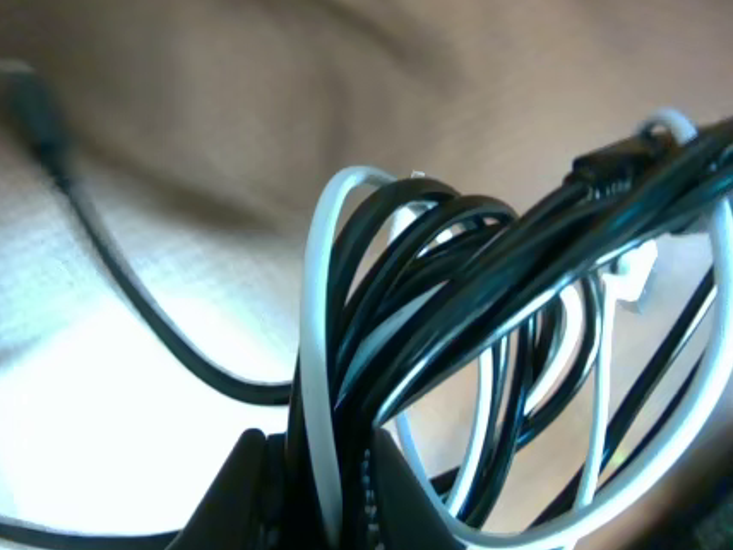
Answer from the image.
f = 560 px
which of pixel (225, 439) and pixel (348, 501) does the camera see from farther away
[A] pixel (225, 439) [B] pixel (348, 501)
A
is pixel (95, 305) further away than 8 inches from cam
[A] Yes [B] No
B
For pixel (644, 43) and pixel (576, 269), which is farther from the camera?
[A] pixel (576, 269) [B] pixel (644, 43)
B
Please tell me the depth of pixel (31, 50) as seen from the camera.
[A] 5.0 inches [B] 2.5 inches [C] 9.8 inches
A
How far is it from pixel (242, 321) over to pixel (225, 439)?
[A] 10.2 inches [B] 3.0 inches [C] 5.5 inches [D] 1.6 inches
D
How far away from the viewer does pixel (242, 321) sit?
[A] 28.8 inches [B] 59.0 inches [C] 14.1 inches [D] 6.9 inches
D
